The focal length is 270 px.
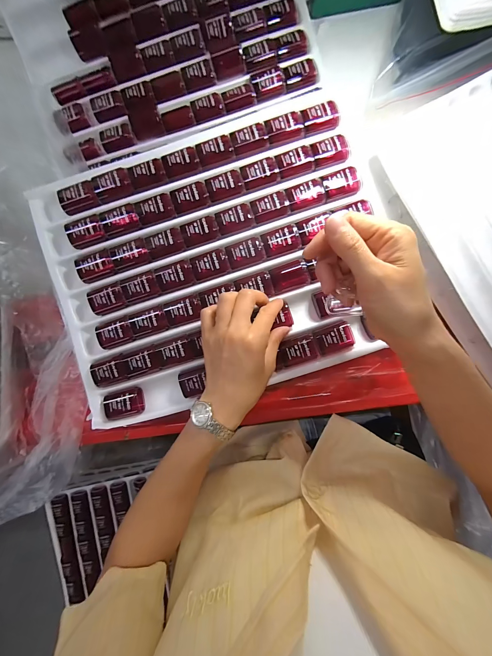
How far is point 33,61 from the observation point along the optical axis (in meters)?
0.385

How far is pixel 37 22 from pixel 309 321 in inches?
22.45

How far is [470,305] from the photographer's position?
29.7 cm

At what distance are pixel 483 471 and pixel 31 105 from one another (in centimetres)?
68.7

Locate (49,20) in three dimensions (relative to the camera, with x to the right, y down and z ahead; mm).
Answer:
(-285, -447, 392)

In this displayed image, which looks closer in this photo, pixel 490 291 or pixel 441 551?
pixel 441 551

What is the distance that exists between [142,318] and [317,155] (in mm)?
276

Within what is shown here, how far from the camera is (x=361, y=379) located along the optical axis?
0.372m

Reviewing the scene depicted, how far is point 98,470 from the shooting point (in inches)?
27.03

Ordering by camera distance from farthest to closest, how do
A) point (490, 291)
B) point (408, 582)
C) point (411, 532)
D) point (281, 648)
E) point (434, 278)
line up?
point (434, 278)
point (490, 291)
point (411, 532)
point (408, 582)
point (281, 648)

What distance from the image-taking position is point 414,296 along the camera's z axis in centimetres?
18.6

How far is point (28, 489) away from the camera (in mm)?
339

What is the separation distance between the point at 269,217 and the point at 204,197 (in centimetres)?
7.9

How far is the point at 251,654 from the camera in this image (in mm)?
143

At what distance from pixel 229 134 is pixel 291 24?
0.201 metres

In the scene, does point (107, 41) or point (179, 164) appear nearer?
point (179, 164)

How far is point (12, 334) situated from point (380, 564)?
1.550 feet

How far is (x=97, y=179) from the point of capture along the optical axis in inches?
12.50

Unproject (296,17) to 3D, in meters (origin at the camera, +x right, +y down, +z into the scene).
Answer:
(0.067, -0.414, 0.360)

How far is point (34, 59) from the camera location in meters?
0.386

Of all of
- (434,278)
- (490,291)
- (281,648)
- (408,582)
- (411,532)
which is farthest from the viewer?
(434,278)

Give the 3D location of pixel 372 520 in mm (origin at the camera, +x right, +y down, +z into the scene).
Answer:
(101, 154, 216)
